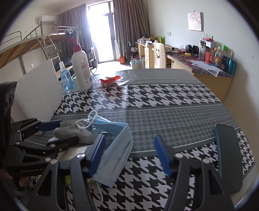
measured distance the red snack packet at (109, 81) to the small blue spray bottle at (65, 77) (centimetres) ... 19.9
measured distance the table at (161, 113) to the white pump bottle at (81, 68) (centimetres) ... 27.7
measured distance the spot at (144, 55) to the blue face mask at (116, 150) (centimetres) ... 258.9
